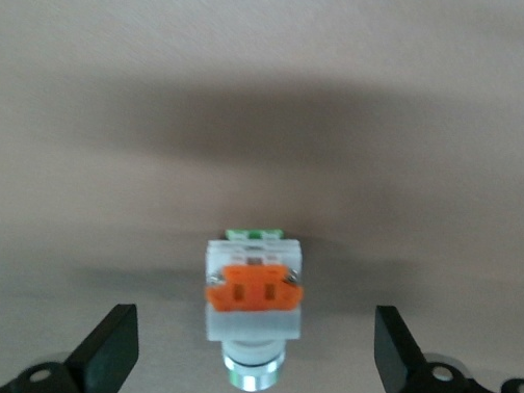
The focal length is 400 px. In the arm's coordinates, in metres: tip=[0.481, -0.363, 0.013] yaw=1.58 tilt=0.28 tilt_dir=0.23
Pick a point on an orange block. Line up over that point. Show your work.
Orange block: pixel (255, 291)
Going straight down, the gripper lands at: (257, 314)
Error right in the image ≈ -0.001 m
Error up in the image ≈ 0.025 m
Image right, in the arm's axes = (cos(yaw), sin(yaw)) = (cos(1.58), sin(1.58)) = (-0.009, 1.000)
Image up, in the arm's axes = (-sin(yaw), cos(yaw)) = (-1.000, -0.009)
Move = error right · image right + error up · image up = -0.001 · (-0.009, 1.000) + 0.025 · (-1.000, -0.009) = (-0.025, -0.001) m
Goal = tip + move = (0.481, -0.363) + (-0.025, -0.001) = (0.456, -0.364) m
Length of the move = √((-0.025)² + (-0.001)²) = 0.025 m
Lined up before the move (within 0.02 m)? 0.025 ≥ 0.02, so no
